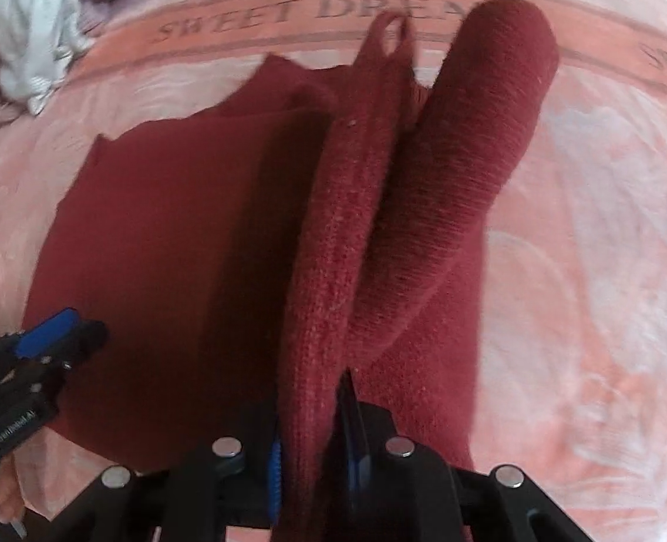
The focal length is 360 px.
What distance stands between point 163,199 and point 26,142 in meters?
0.376

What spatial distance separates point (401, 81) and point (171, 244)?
16.7cm

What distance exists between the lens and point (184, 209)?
0.219 metres

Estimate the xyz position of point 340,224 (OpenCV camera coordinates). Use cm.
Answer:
(0.2, -1.3, 10.2)

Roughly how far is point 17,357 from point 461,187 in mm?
281

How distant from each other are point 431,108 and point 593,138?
0.200m

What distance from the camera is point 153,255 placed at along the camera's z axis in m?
0.212

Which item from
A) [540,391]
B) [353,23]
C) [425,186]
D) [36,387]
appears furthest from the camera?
[353,23]

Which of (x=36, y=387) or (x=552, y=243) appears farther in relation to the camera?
(x=552, y=243)

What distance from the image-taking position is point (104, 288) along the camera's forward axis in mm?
214

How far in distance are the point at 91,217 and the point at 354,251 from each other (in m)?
0.242

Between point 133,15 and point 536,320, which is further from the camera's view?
point 133,15

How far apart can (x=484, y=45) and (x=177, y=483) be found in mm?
152

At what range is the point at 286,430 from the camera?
0.093 m

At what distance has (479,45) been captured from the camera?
0.098m

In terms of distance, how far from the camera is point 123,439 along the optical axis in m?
0.187

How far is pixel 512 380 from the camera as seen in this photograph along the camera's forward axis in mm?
185

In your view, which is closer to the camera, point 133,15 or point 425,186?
point 425,186

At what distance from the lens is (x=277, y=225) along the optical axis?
0.197 m

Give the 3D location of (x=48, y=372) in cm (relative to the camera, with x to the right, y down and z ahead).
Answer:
(-16.1, 5.5, 15.1)

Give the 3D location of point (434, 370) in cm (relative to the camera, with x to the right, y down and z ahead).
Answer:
(4.5, 4.3, 15.0)

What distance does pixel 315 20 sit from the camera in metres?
0.287

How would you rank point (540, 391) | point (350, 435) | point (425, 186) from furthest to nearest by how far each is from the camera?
point (540, 391)
point (425, 186)
point (350, 435)
